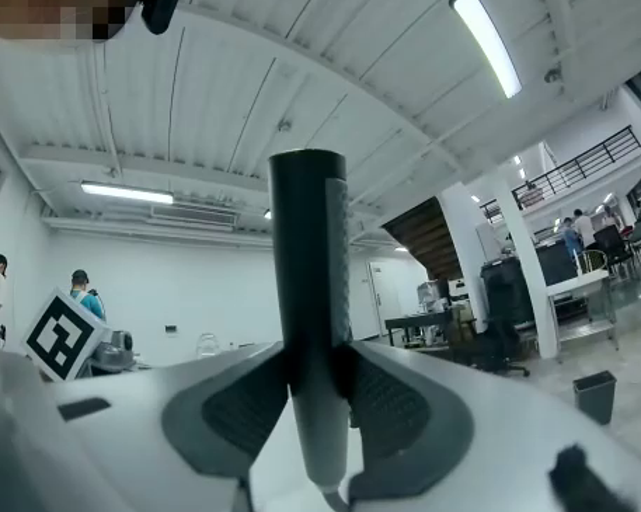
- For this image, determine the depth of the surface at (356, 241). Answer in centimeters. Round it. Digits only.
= 500
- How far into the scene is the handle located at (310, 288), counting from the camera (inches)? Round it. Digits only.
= 4
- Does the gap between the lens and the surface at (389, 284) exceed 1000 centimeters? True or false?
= false
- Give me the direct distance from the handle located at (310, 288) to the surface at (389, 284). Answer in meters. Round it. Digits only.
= 6.43
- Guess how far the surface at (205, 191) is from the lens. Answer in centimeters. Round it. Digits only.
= 281
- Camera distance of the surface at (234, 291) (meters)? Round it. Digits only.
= 3.77
